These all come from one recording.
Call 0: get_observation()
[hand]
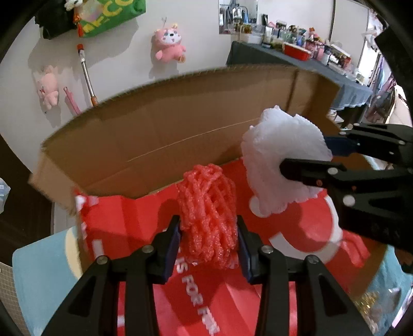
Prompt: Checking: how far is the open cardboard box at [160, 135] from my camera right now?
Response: Approximately 0.142 m

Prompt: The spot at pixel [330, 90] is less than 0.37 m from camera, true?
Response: Yep

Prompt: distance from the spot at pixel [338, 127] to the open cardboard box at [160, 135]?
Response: Approximately 0.246 m

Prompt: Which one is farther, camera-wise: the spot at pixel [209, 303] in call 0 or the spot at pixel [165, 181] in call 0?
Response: The spot at pixel [165, 181] in call 0

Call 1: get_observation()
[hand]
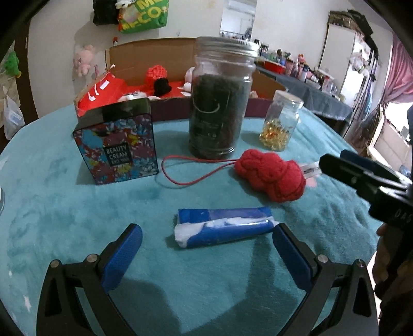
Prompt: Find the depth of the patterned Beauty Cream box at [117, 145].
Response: Approximately 0.113 m

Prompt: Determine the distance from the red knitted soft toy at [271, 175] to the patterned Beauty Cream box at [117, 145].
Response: Approximately 0.135 m

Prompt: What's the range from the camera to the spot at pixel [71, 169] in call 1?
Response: Approximately 0.141 m

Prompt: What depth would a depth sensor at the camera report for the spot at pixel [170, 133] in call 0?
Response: Approximately 0.146 m

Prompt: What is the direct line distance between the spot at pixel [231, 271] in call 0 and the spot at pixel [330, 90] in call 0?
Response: Approximately 0.276 m

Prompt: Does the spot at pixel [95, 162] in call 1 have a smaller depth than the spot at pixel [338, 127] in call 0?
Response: Yep

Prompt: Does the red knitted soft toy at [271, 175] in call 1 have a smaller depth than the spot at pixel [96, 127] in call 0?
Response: Nope

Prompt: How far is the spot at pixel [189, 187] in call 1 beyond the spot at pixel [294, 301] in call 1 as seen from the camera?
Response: Approximately 0.067 m

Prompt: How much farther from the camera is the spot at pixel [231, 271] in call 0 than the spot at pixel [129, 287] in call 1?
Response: 0.071 m

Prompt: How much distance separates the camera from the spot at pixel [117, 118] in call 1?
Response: Approximately 0.099 m

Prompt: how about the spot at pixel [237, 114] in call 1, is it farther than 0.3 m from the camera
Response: Nope

